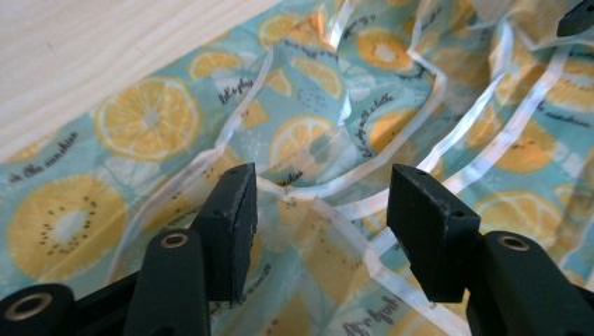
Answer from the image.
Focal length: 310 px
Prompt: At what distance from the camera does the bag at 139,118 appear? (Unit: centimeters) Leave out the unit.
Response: 17.1

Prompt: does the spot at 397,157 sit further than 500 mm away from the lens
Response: No

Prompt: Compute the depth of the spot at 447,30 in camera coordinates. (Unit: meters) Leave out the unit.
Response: 0.250

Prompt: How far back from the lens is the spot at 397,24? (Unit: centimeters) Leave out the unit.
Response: 24.1

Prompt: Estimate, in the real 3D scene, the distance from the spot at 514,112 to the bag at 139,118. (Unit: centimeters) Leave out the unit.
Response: 26.2

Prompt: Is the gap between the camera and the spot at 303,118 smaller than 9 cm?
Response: No

